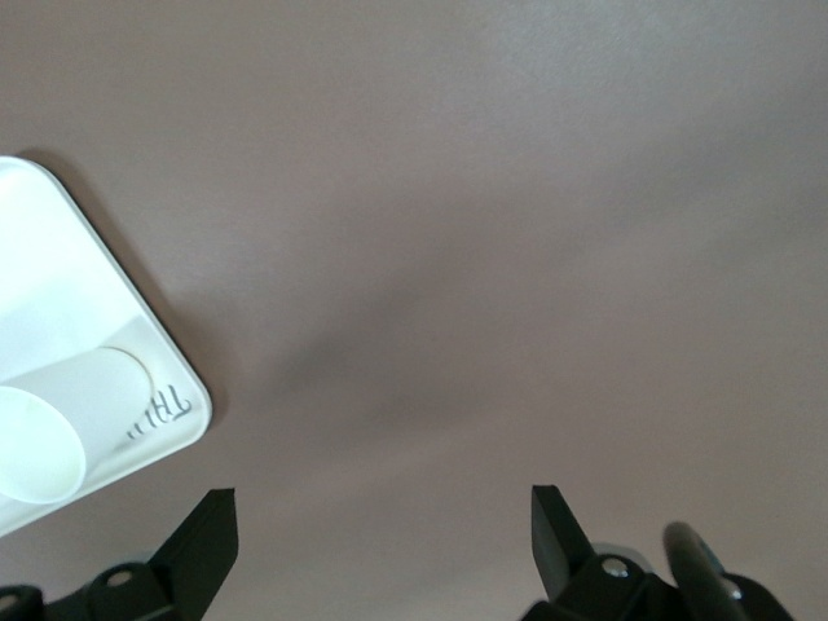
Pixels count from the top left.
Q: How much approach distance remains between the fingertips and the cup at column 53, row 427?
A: approximately 140 mm
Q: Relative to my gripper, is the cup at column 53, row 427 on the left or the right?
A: left
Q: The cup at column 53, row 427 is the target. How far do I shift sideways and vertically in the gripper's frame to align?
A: 211 mm to the left, then 27 mm down
